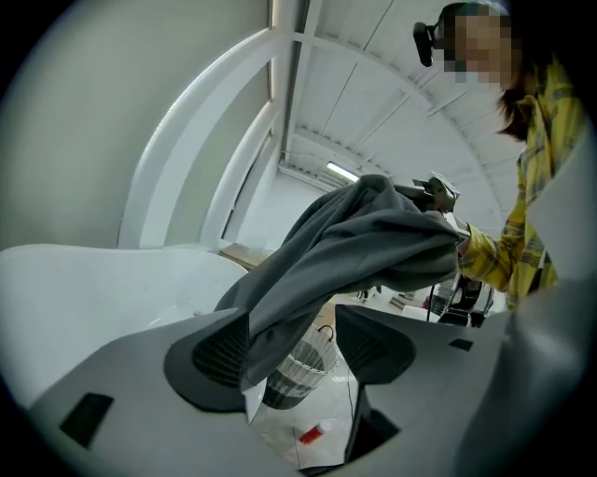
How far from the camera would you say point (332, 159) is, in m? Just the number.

2.87

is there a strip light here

Yep

